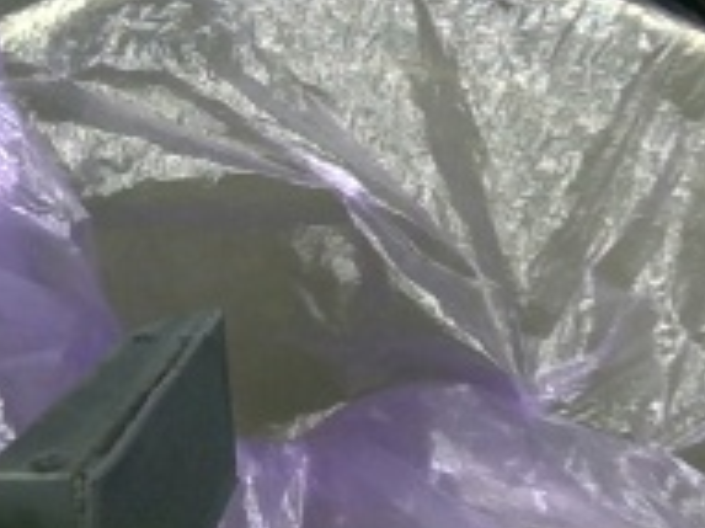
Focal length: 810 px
What's the length of the vector from point <551, 46> to point <666, 101>? [m]
0.031 m

When you look at this picture and think about how far things are from the camera, which would you say is nearer, point <212, 38> or point <20, 511>?
Point <20, 511>

depth from camera for point <518, 49>
[m]
0.197 m

Depth to point <603, 168>, please. [m]
0.188 m

Is point <79, 38> in excess of 0.09 m from the lens?
Yes

I need the actual distance from point <79, 38> to point <20, 511>, not the on-screen one. [m]
0.140 m

Please tell me the depth of point <551, 46> as seen from the camera. [m]
0.192 m

